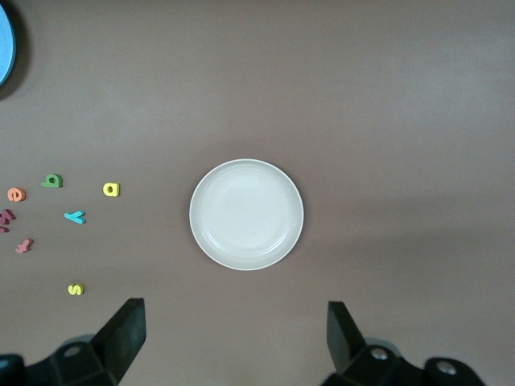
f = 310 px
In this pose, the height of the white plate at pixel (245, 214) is 20 mm.
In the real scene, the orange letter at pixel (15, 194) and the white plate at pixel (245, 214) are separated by 421 mm, point to point.
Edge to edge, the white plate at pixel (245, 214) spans 198 mm.
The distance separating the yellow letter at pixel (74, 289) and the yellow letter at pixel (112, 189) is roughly 211 mm.
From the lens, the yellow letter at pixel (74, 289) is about 591 mm away.
